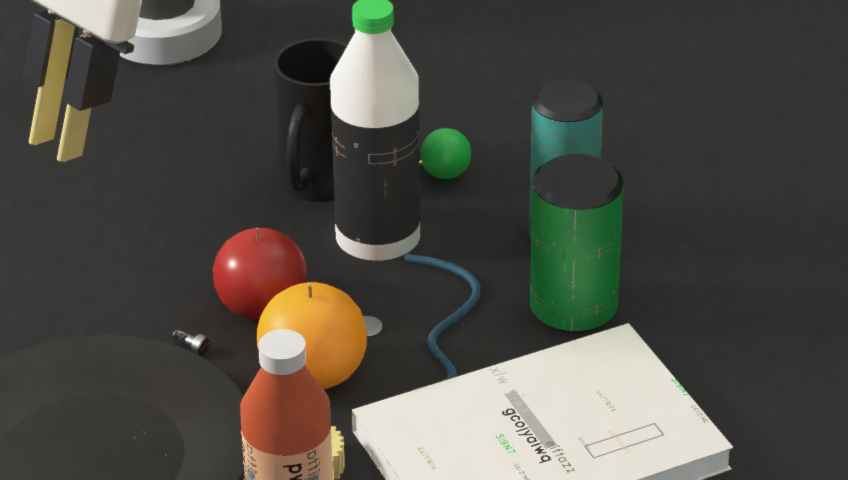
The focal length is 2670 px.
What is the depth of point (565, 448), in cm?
185.2
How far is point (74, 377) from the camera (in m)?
1.94
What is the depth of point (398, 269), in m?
2.05
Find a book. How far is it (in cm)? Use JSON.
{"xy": [549, 420], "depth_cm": 187.5}
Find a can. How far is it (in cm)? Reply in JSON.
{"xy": [575, 242], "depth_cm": 192.9}
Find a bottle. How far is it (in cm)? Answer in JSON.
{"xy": [285, 415], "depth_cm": 171.4}
